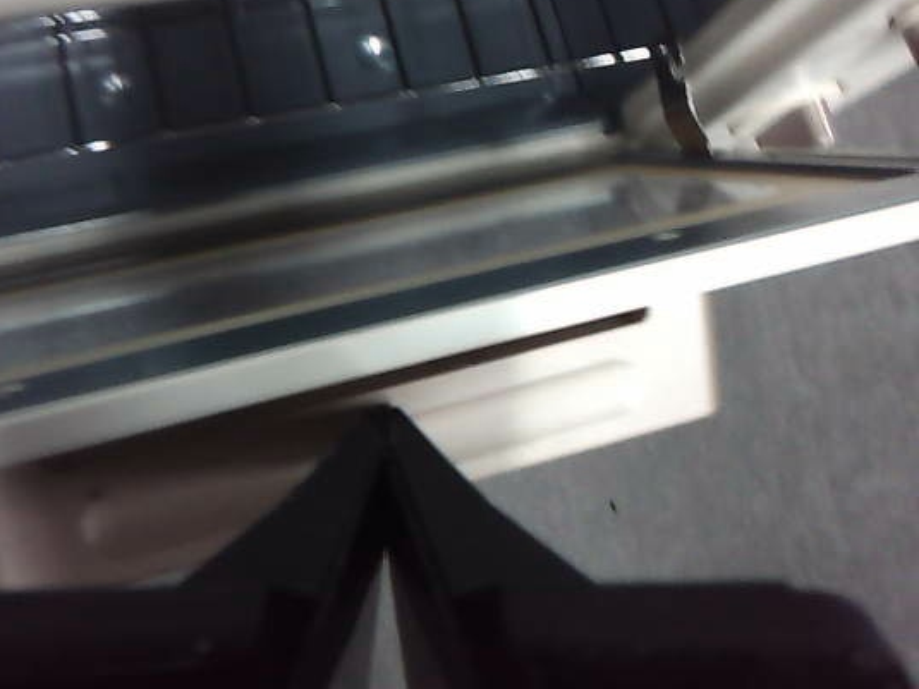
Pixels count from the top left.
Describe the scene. A pale appliance-like object with an open, glass-paneled door is seen at a tilt, with a dark interior and metal rack bars behind the door. Dark gripper fingers reach in from the bottom of the view. A speckled grey surface is visible on the right.
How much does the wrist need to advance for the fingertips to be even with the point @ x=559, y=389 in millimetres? 34 mm.
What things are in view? A pale appliance-like object with a glass-paneled door, a rack with metal bars, dark gripper fingers and a grey surface.
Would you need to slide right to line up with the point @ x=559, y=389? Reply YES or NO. YES.
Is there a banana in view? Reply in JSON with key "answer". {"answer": "no"}
